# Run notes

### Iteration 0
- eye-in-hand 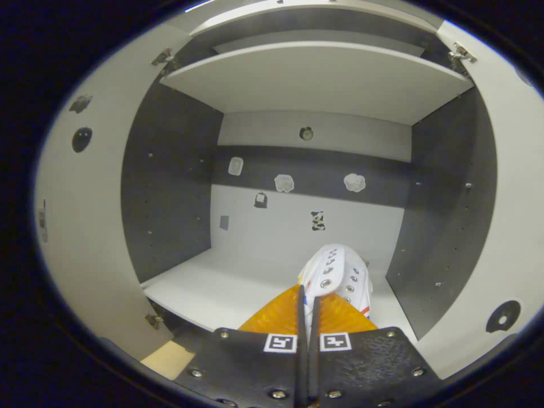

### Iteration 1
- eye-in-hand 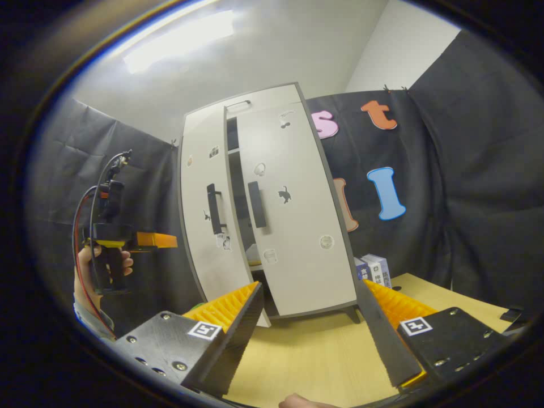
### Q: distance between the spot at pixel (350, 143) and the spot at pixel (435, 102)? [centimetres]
67.2 centimetres

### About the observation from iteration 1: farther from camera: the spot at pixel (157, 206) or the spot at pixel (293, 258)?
The spot at pixel (157, 206)

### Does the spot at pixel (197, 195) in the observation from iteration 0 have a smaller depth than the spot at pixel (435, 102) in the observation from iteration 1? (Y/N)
Y

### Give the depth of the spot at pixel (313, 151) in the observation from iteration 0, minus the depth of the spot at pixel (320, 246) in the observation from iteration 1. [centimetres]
-10.1 centimetres

